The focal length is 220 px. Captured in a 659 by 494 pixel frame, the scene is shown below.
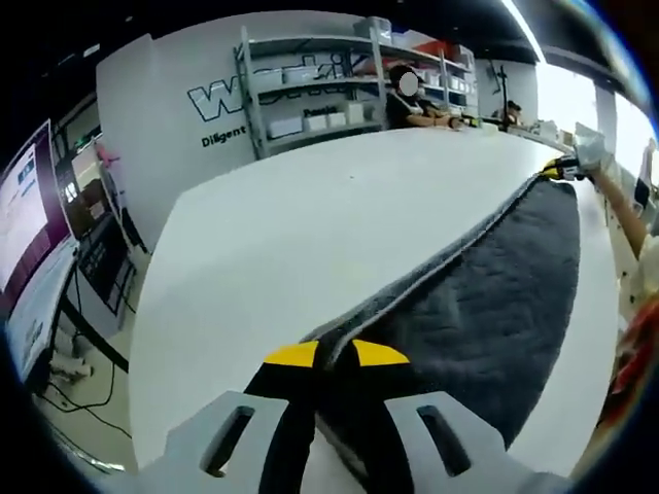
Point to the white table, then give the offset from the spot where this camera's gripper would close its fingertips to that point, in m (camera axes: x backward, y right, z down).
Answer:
(309, 225), offset (-0.209, -0.035, -0.083)

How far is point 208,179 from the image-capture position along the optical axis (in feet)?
6.810

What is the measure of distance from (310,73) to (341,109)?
66.4 cm

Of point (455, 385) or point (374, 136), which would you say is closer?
point (455, 385)

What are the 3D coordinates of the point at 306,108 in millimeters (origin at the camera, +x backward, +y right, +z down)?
(-2305, -337, -1717)

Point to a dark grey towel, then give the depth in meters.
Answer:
(495, 297), 0.164 meters

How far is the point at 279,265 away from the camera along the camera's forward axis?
26.6 cm

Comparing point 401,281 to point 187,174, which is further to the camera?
point 187,174

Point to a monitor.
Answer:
(27, 221)

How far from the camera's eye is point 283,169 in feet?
2.154

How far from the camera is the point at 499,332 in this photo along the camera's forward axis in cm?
13.4

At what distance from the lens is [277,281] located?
0.796ft

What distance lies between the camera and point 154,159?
5.110ft

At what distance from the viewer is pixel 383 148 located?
0.712 meters

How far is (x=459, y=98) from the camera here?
2927mm

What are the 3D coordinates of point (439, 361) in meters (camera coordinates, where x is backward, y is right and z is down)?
(-0.133, 0.078, 0.085)

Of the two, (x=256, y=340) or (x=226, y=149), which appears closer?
(x=256, y=340)

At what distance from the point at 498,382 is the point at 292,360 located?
14.7cm

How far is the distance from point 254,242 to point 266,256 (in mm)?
50

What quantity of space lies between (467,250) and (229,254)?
326mm
